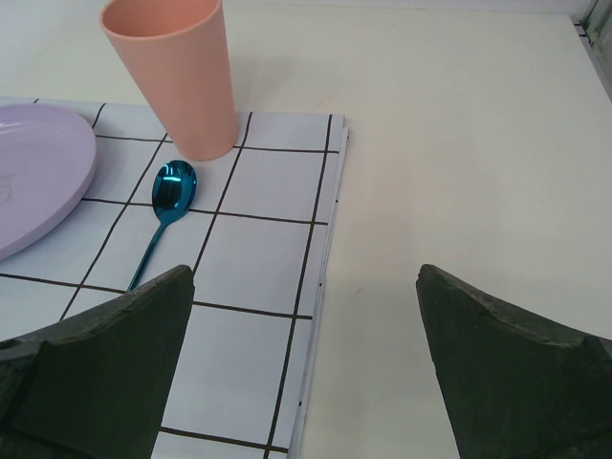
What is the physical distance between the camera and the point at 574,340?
75 mm

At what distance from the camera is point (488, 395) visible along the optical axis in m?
0.09

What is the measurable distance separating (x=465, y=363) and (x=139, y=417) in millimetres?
91

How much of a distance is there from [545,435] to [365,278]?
207 millimetres

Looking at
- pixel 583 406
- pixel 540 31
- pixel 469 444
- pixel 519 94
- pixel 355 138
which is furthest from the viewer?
pixel 540 31

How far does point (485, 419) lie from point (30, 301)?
312 mm

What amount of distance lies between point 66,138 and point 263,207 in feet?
0.72

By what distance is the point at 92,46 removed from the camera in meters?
0.50

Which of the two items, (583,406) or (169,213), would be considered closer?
(583,406)

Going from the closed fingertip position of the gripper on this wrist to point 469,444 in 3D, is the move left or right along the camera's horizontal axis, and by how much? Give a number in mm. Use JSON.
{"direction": "right", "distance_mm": 46}

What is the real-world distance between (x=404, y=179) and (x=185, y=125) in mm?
197

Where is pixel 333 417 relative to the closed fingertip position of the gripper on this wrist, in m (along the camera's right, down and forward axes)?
(0.017, 0.097, 0.076)

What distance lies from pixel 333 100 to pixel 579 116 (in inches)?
10.03

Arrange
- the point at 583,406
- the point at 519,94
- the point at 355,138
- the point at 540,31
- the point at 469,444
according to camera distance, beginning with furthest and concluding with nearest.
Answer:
1. the point at 540,31
2. the point at 519,94
3. the point at 355,138
4. the point at 469,444
5. the point at 583,406

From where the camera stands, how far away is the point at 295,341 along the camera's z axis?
0.25 metres

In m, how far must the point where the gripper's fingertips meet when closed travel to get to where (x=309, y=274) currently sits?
0.13

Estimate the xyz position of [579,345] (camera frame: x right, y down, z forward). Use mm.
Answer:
(53, 23, 72)

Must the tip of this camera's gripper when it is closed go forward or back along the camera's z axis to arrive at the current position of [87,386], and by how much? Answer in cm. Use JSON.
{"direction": "back", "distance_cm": 7.2}

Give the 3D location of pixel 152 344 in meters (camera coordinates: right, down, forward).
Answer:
(-0.046, 0.034, 0.109)

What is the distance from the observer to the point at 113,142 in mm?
380

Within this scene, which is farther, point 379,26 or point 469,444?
point 379,26

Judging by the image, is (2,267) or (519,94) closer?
(2,267)

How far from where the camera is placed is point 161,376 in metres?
0.12

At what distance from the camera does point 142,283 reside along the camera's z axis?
0.28m

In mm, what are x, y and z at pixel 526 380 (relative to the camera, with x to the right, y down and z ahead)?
(45, 31, 76)

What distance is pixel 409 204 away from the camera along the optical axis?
12.58 inches

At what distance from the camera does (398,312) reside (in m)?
0.26
